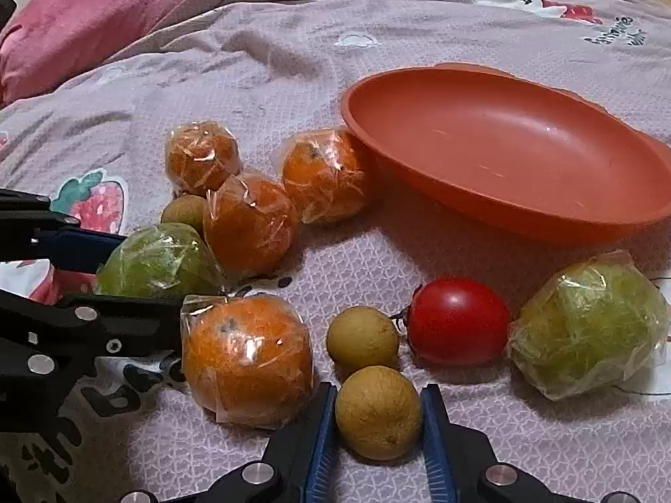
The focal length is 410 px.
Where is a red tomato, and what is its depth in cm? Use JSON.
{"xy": [458, 319], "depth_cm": 12.1}
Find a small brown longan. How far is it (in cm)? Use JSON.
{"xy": [379, 411], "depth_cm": 10.3}
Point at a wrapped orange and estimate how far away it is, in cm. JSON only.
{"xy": [248, 358], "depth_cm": 10.5}
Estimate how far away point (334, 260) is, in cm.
15.5
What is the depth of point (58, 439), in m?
0.10
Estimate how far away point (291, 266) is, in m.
0.15
